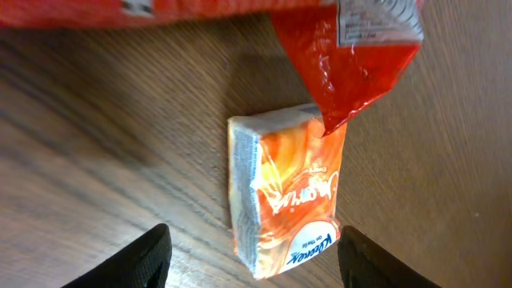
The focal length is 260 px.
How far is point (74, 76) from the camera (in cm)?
9.0
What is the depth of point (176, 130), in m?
0.112
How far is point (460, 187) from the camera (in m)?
0.261
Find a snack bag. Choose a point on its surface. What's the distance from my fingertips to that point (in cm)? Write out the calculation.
Where the fingertips would meet: at (253, 238), depth ≈ 9.5 cm
Snack bag: at (285, 160), depth ≈ 10.3 cm
Forward = object depth − fingertip depth = 10.3 − 9.5 = 0.8 cm
Right of the fingertips ≈ 1.3 cm
Down from the fingertips ≈ -2.8 cm
Straight-line distance = √(forward² + right² + down²) = √(0.8² + 1.3² + (-2.8)²) = 3.2 cm
